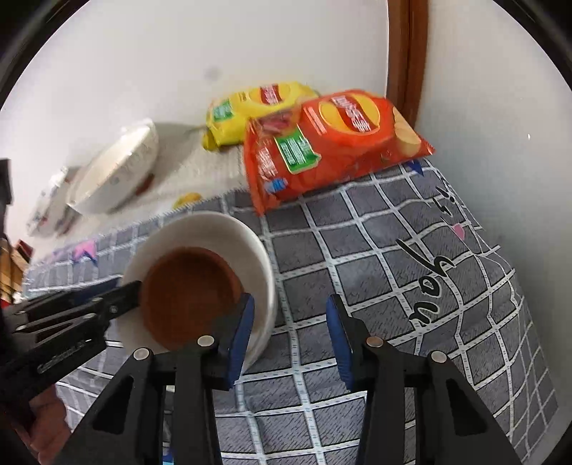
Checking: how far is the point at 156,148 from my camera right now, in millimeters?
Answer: about 268mm
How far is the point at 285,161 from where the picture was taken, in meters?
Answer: about 0.182m
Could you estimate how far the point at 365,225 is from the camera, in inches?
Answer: about 7.7in
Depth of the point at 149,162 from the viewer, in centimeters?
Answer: about 25.5cm
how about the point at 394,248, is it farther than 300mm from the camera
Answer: no
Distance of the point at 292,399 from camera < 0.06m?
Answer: no
